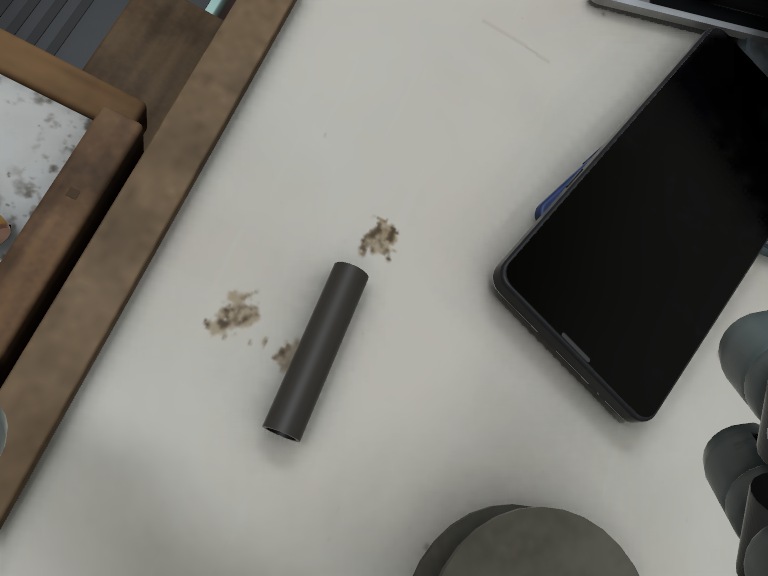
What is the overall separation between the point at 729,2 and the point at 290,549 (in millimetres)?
300

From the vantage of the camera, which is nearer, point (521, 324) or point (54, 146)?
point (54, 146)

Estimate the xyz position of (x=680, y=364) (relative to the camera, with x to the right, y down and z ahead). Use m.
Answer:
(0.108, 0.028, 0.245)

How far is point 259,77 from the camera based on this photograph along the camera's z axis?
0.235 metres

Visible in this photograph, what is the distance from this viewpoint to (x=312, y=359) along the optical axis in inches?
8.02

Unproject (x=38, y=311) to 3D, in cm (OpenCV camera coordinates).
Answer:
(-10.1, 0.7, 19.6)

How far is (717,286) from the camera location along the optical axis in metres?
0.260

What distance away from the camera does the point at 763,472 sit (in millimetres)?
114

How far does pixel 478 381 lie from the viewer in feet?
0.763

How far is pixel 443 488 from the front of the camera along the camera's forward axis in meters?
0.219

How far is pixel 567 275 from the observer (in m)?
0.239

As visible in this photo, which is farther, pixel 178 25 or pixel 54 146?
pixel 178 25

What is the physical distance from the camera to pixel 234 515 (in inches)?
7.74

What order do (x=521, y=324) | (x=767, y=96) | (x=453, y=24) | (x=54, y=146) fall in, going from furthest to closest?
(x=767, y=96) → (x=453, y=24) → (x=521, y=324) → (x=54, y=146)

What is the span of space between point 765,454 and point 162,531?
0.510 feet

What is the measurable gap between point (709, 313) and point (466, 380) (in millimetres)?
101

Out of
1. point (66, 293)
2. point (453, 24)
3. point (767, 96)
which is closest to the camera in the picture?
point (66, 293)

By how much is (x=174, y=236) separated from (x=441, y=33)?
0.134 metres

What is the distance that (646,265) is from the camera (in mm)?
251

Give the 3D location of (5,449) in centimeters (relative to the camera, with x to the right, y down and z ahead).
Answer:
(-10.0, 4.3, 17.6)

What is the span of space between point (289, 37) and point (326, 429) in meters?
0.140

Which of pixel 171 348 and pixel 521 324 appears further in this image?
pixel 521 324

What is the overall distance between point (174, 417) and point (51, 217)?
2.70 inches
